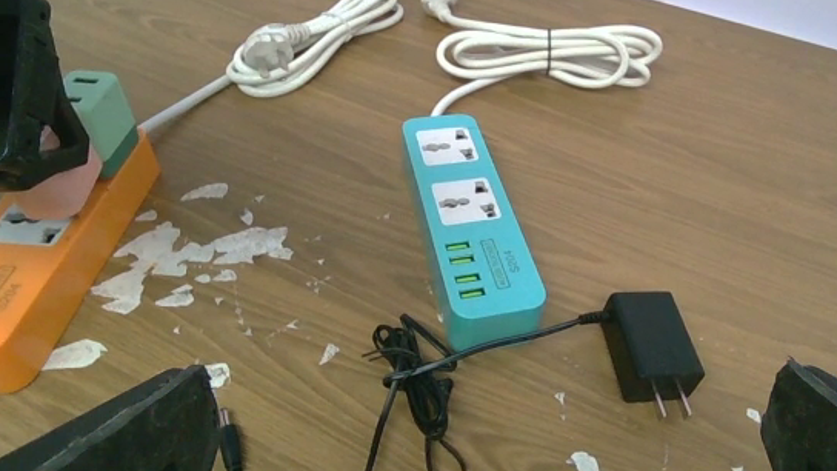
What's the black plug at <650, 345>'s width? It measures about 39 millimetres.
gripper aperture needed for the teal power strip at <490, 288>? Probably around 51 millimetres.
